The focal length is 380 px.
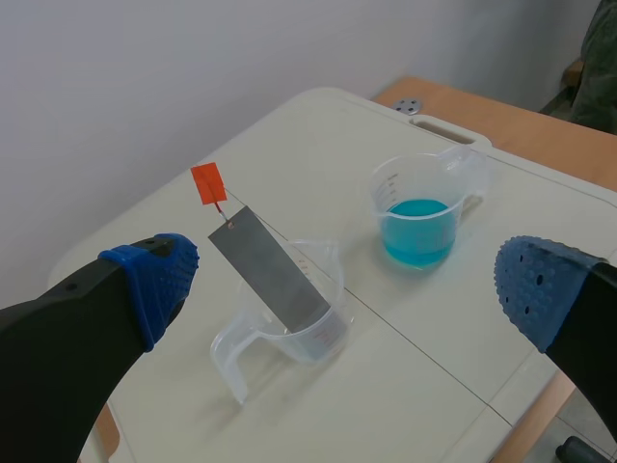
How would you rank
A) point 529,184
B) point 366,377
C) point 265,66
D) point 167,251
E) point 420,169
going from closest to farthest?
1. point 167,251
2. point 366,377
3. point 420,169
4. point 529,184
5. point 265,66

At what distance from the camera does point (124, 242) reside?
0.533 metres

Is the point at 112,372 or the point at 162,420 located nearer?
the point at 112,372

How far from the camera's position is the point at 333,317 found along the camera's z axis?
308 millimetres

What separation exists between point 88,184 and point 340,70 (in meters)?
0.593

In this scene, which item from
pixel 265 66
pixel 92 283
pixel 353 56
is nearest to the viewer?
pixel 92 283

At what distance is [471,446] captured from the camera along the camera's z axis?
0.285 metres

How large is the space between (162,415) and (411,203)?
33.4 cm

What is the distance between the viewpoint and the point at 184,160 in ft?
2.460

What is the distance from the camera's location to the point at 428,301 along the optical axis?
370mm

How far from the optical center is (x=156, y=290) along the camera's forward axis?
0.314 feet

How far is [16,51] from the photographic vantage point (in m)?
0.514

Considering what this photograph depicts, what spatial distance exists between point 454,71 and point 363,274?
3.331ft

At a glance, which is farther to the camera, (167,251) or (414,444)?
(414,444)

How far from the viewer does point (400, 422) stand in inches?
12.14

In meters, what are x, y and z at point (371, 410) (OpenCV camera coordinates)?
(0.051, 0.145, 0.319)

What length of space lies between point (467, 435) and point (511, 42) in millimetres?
1433

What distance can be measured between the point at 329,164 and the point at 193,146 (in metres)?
0.341

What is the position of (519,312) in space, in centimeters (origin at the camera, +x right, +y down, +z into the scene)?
(5.4, 1.9, 9.9)

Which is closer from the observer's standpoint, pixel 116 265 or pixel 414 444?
pixel 116 265

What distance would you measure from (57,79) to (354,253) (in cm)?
51.2

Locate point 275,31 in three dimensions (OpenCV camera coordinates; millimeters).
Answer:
(-71, -406, 735)

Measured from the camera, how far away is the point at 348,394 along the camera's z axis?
0.332 metres
